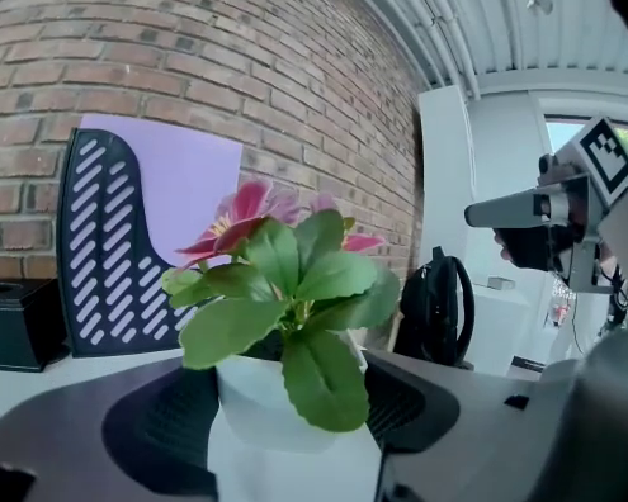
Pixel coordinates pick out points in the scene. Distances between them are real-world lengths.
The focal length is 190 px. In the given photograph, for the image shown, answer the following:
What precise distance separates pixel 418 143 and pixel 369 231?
0.865 meters

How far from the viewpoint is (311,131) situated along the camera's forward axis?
0.479 m

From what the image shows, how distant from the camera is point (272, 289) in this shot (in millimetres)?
65

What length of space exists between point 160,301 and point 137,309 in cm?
3.4

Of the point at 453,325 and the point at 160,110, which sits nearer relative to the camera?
the point at 160,110

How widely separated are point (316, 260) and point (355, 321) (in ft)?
0.084

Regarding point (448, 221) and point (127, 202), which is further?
point (448, 221)

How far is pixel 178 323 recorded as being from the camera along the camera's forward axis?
22.9 centimetres

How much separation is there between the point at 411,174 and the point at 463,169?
0.284 meters

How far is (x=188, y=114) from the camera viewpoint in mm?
269

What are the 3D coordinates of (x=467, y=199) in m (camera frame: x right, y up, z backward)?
(0.782, 0.264, -0.837)

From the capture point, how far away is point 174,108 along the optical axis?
0.249 meters

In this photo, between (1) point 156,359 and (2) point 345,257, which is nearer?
(2) point 345,257

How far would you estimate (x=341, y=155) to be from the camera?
22.62 inches

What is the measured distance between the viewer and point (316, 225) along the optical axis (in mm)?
77

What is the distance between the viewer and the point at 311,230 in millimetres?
76

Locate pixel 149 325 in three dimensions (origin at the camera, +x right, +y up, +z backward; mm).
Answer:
(-227, -103, -199)

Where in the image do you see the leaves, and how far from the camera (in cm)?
(289, 288), 6.5 cm
